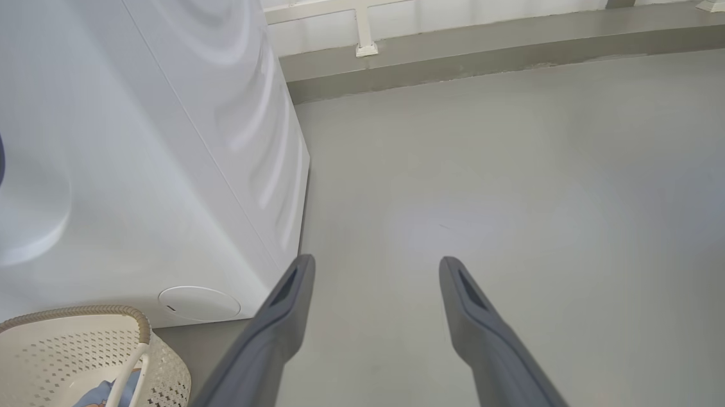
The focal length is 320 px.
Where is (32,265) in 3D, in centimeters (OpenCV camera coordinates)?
(-39.7, 7.5, 36.7)

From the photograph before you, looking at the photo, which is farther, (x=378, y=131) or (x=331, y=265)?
(x=378, y=131)

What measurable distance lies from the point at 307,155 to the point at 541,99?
62.2 centimetres

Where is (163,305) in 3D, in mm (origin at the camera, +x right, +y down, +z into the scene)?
(-281, 144, 443)

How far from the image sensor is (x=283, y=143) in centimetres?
56.8

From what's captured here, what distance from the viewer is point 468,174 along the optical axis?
66.0 cm

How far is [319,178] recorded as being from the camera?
73.5cm

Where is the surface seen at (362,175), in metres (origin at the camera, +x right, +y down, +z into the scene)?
(0.001, -0.062, 0.716)

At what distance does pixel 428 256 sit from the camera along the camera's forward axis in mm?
531

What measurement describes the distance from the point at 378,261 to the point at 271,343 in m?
0.474

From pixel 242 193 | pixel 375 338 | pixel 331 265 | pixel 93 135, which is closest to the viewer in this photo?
pixel 93 135

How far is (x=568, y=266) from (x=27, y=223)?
70.2 cm

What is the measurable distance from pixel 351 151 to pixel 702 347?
0.693 metres

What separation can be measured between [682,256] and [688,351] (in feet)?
0.515

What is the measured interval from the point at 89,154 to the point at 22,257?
0.740 feet

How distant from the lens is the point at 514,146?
2.304ft

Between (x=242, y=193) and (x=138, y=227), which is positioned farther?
(x=242, y=193)

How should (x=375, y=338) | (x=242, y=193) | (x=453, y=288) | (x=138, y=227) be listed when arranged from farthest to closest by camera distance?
(x=375, y=338)
(x=242, y=193)
(x=138, y=227)
(x=453, y=288)

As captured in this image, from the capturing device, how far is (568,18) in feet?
3.337

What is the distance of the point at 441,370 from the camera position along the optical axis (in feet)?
1.309

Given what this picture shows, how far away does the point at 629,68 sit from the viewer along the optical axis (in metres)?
0.865

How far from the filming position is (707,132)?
630 millimetres

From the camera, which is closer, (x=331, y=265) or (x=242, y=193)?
(x=242, y=193)
